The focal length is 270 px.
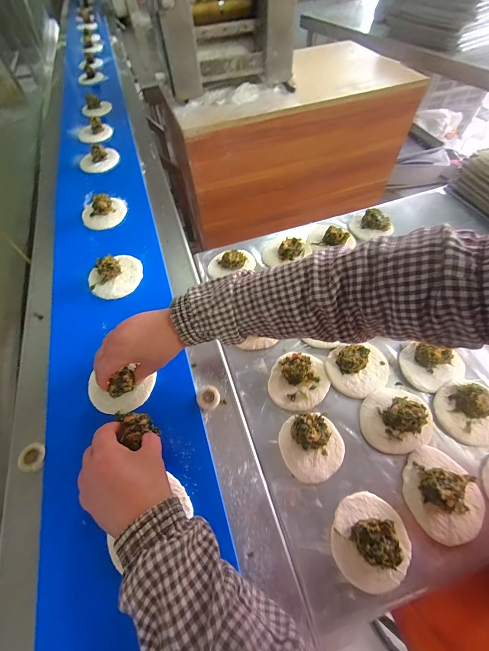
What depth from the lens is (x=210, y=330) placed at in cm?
29.6

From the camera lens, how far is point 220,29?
76.5cm

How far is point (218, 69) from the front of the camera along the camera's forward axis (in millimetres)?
830

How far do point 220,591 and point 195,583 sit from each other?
0.021 meters

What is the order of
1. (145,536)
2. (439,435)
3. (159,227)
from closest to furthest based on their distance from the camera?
(145,536), (439,435), (159,227)

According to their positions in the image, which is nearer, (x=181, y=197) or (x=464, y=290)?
(x=464, y=290)

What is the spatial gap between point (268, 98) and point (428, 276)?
97.3cm

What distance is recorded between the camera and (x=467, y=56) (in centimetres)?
121.6

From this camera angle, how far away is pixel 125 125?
79.7cm

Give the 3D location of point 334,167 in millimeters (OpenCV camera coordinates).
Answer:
(366, -647, 1087)

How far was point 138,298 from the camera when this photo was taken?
46.0 cm

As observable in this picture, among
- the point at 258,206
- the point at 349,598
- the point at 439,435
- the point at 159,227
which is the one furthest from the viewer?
the point at 258,206

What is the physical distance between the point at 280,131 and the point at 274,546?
3.504 feet

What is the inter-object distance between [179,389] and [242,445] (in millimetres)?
121

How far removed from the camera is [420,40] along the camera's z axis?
1.292m

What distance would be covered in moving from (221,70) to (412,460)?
44.28 inches

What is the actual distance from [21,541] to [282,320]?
48.3 centimetres

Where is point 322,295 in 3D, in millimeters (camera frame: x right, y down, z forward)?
(74, -28, 252)

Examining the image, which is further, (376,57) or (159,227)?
(376,57)

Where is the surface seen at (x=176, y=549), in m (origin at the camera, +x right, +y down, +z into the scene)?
(-0.052, 0.171, 0.203)

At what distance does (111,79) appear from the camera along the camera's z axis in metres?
1.031

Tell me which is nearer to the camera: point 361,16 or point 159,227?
point 159,227

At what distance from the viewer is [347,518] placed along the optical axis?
1.043 ft
